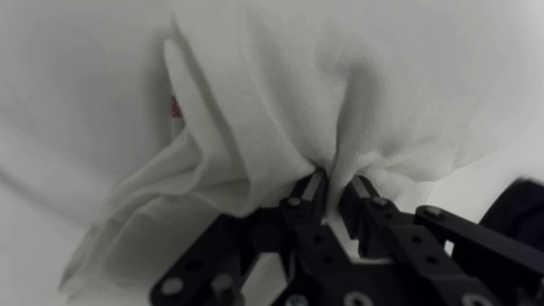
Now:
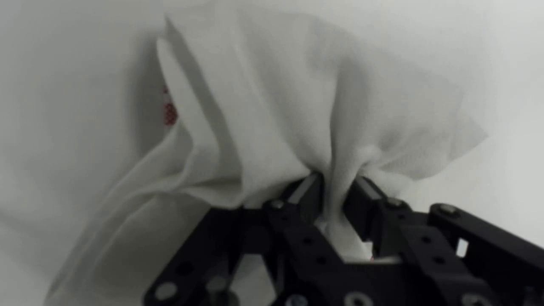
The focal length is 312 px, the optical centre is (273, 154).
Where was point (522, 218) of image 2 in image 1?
out of view
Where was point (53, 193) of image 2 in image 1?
out of view
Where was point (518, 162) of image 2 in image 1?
out of view
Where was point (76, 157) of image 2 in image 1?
out of view
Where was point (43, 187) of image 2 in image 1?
out of view
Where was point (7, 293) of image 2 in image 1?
out of view
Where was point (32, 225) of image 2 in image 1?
out of view
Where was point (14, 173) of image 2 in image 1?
out of view
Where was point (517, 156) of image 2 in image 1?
out of view
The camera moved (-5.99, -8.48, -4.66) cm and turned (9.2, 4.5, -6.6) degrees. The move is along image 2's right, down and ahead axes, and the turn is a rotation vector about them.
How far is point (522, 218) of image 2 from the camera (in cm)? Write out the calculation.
Match in image 1: out of view, so can't triangulate
Depth by eye: about 22.0 cm
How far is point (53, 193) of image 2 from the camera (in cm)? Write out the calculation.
Match in image 1: out of view, so can't triangulate
Depth by eye: about 13.5 cm
